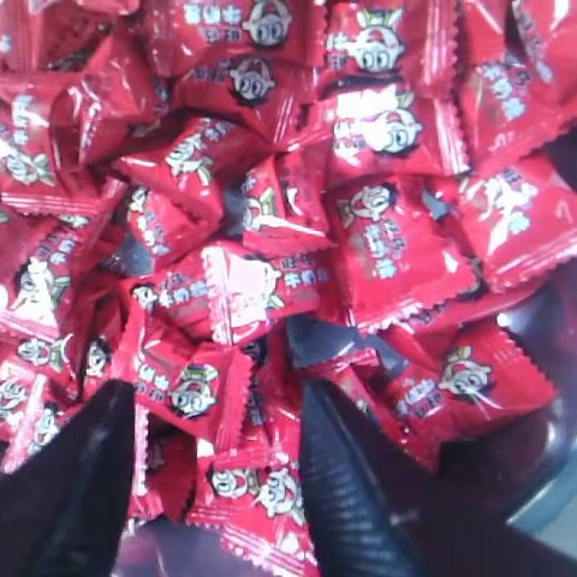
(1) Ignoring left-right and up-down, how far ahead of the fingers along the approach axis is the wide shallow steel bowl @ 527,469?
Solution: 0.2 in
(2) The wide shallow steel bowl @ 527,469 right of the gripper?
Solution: yes
